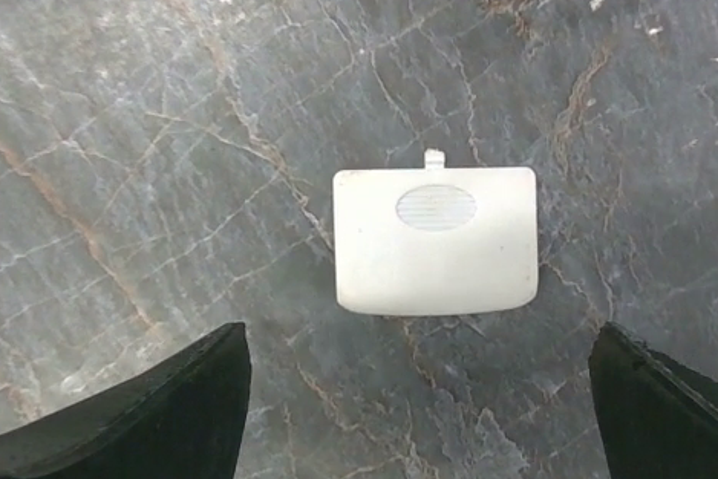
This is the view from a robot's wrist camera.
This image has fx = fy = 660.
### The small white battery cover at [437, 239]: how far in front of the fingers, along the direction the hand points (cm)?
2.3 cm

